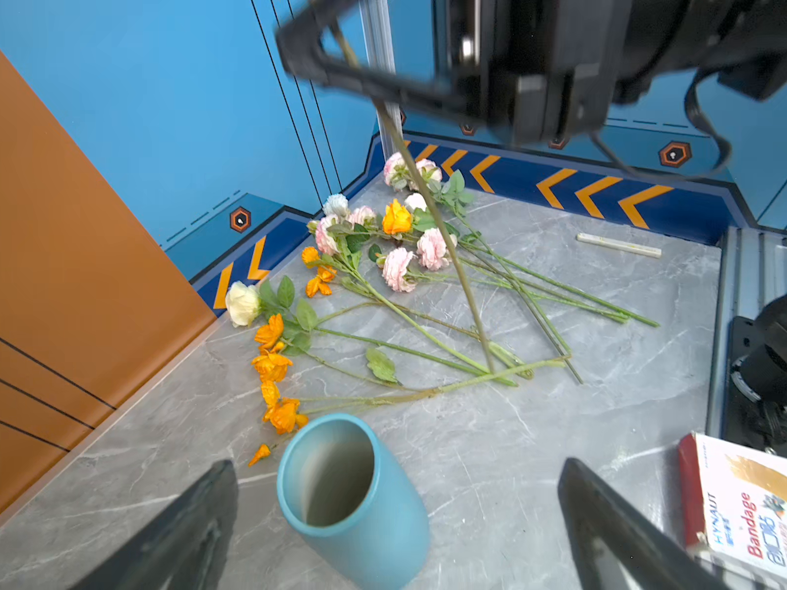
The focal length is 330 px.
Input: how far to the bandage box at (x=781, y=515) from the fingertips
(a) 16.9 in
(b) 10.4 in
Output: (a) 16.9 in
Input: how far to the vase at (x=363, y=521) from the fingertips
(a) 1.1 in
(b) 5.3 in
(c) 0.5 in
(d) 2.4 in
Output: (b) 5.3 in
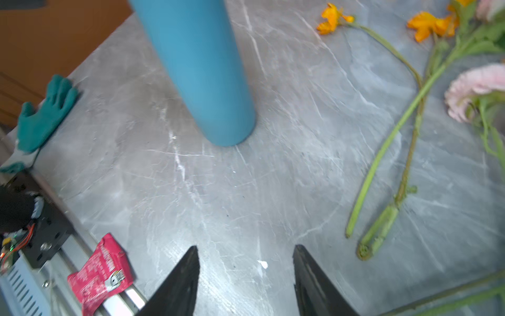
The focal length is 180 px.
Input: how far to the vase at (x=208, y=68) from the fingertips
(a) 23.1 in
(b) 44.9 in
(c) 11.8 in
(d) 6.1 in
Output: (d) 6.1 in
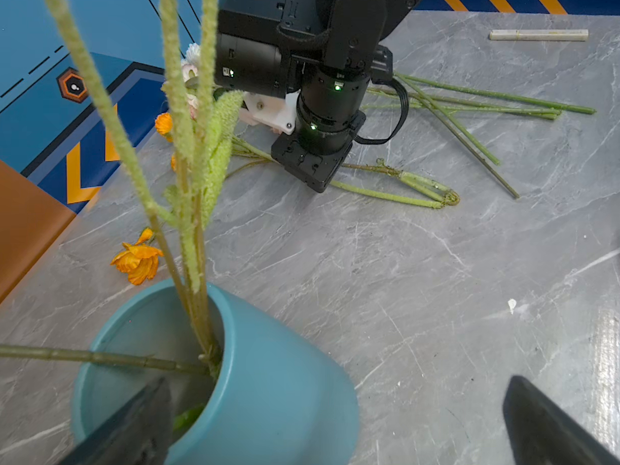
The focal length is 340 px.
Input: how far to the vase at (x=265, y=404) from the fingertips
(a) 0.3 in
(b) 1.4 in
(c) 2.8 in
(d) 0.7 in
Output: (c) 2.8 in
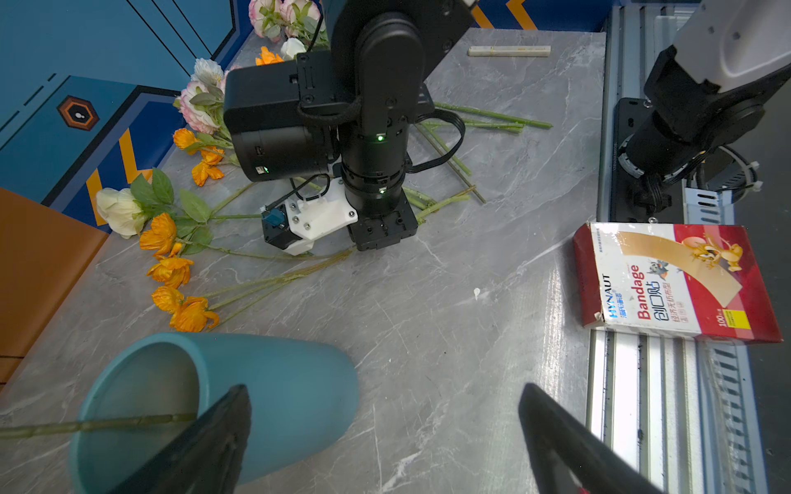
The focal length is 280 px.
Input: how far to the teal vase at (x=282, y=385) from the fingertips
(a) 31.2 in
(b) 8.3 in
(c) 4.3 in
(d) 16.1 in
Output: (c) 4.3 in
